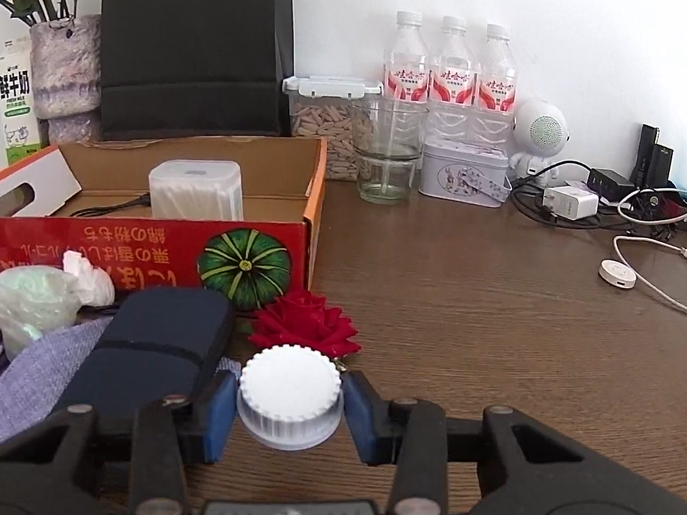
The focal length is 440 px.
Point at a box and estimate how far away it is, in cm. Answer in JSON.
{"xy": [12, 219], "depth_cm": 26.8}
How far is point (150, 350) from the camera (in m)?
0.210
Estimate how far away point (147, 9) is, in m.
0.474
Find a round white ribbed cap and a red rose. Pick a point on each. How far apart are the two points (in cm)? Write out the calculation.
Round white ribbed cap: pixel (290, 387), depth ≈ 12.5 cm
Red rose: pixel (300, 318), depth ≈ 23.7 cm
Gap in the image plane ≈ 1.1 cm
Depth gap = 23.7 − 12.5 = 11.2 cm
Distance = √(gap in the image plane² + depth gap²) = √(1.1² + 11.2²) = 11.3 cm
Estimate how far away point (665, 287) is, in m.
0.328
